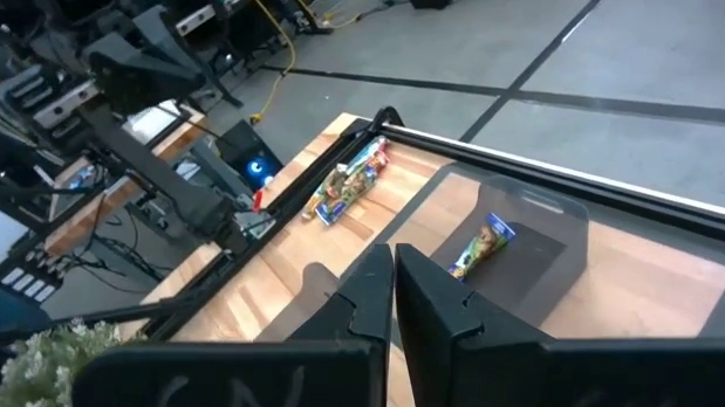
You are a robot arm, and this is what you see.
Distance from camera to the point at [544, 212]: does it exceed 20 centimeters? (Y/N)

Y

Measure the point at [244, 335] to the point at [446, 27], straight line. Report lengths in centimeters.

Approximately 307.7 centimeters

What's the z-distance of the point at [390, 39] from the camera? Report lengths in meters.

Approximately 3.470 meters

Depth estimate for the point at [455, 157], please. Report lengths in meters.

Approximately 0.660 meters

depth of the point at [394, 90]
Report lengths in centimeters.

Approximately 278.3 centimeters

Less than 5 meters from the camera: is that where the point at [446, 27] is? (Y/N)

Y

